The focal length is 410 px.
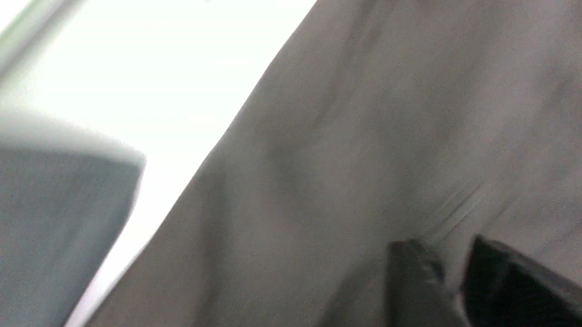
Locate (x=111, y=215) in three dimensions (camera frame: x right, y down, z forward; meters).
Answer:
(-0.064, 0.017, 0.146)

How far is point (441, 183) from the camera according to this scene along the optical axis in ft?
0.542

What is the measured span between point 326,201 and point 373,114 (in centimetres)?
4.0

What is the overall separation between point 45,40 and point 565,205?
216 mm

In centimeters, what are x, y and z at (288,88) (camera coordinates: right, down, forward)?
(-0.2, -3.1, 15.9)

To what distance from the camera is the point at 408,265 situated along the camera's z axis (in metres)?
0.103

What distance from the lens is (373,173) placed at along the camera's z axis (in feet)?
0.531

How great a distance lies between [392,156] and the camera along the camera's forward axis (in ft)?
0.534

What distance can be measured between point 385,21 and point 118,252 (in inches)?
5.33

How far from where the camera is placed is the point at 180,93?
0.511 feet

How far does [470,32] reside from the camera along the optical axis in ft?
0.552

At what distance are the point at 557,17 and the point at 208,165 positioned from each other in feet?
0.523

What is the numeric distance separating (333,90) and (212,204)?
65mm

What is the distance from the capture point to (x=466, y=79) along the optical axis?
0.541 feet

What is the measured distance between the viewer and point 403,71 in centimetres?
16.6

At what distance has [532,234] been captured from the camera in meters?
0.166

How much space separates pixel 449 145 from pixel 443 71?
3.0cm

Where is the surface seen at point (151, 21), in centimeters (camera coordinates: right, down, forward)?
(-5.5, -5.7, 16.0)
